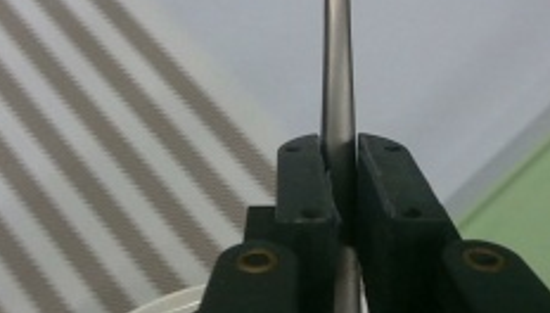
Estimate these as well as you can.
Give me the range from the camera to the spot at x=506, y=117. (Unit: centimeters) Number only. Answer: 26.8
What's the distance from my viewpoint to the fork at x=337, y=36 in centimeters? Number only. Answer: 9.9
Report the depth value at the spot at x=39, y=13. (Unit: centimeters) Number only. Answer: 28.9
